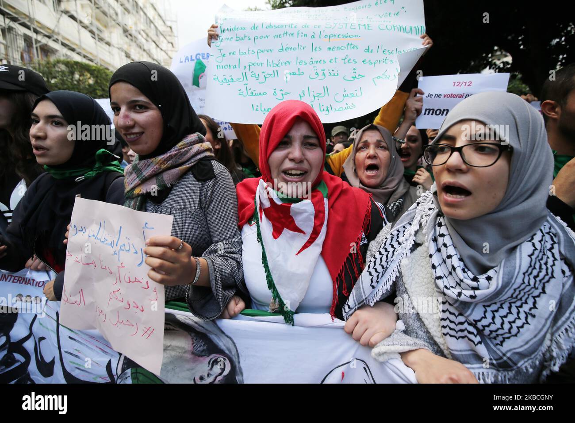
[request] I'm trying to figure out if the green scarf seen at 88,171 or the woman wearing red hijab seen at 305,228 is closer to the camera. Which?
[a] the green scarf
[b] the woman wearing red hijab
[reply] b
